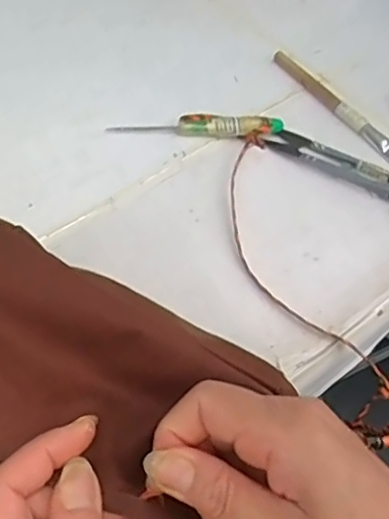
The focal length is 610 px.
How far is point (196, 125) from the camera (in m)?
0.408
